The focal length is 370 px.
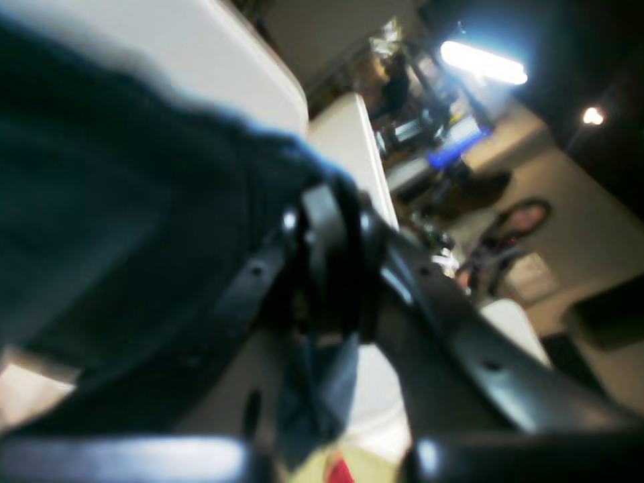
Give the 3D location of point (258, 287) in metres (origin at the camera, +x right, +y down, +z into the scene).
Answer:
(-0.014, 0.010, 0.081)

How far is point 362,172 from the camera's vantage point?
0.577 metres

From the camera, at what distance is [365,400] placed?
0.385 meters

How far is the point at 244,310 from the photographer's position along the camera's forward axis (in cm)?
7.4

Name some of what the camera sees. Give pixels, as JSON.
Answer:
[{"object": "t-shirt", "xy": [82, 202]}]

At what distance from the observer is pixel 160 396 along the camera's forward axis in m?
0.054

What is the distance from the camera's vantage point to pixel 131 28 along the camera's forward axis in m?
0.403

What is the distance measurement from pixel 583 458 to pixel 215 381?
4.8cm

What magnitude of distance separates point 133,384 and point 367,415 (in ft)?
1.204

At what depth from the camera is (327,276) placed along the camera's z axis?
0.099 m

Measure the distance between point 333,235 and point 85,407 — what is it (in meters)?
0.064

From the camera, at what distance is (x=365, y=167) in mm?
585

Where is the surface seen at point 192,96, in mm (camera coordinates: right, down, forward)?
(-156, -175, 454)

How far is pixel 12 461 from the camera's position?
0.136 ft
